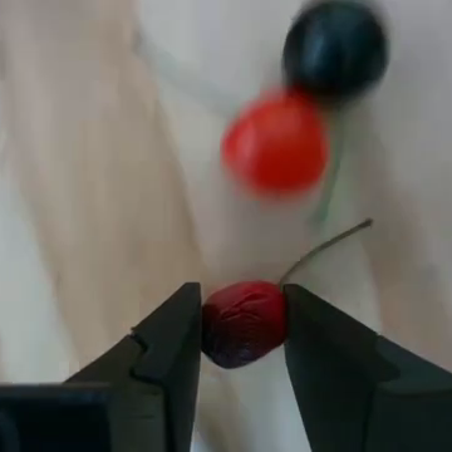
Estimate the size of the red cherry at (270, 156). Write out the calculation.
Physical size ≈ 2.5 cm
Opposite edges: (244, 183), (316, 110)
Size in pixels = √((316 − 244)² + (183 − 110)²) = 103 px
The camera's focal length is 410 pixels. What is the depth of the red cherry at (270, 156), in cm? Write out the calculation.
Depth = focal length × physical size / size in pixels = 410 × 2.5 / 103 = 10.0 cm
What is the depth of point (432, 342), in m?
0.118
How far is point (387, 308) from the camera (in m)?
0.117
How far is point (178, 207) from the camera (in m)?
0.113
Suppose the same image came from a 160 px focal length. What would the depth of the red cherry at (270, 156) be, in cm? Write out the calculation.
Depth = focal length × physical size / size in pixels = 160 × 2.5 / 103 = 3.9 cm
